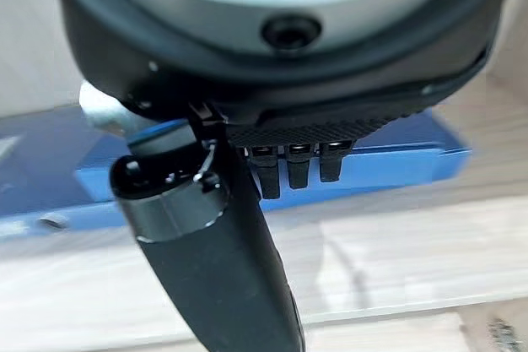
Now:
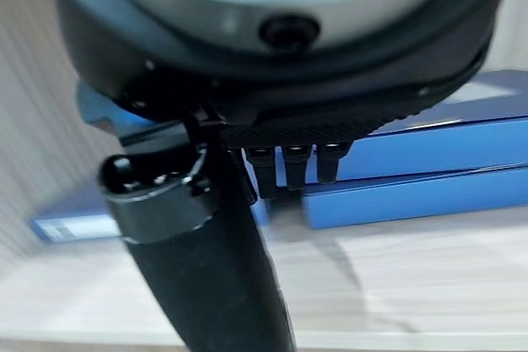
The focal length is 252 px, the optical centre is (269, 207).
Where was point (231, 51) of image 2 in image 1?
on the gripper
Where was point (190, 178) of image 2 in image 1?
moved
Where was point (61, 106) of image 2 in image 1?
out of view
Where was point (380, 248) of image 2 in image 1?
hidden
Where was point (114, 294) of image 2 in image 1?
out of view
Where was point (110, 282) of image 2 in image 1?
out of view
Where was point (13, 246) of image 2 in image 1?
out of view
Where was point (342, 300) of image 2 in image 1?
hidden
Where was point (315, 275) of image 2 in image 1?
hidden
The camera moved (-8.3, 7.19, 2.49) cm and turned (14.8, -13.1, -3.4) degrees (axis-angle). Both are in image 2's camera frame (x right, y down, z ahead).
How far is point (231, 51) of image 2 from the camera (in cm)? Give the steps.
Match in image 1: it moves with the camera, so can't triangulate
Depth by eye ~ 4.5 cm
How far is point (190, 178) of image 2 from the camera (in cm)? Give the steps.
Match in image 1: it moved, so can't triangulate
Depth by eye ~ 5.8 cm
